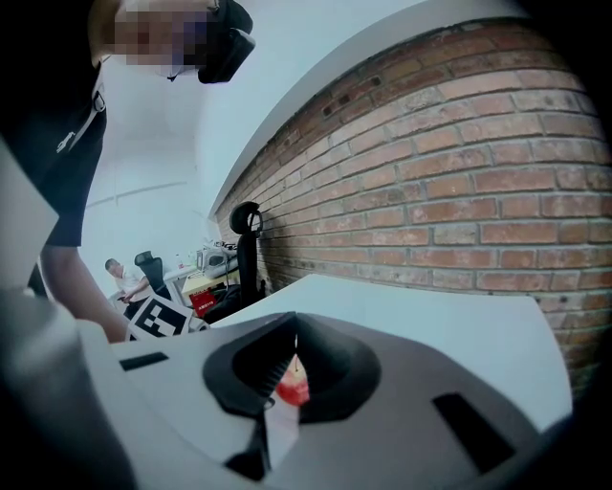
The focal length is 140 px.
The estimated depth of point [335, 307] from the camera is 383 millimeters.
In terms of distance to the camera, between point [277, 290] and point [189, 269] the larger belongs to point [189, 269].
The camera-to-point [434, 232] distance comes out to 285 millimeters.
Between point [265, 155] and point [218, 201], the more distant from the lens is point [218, 201].
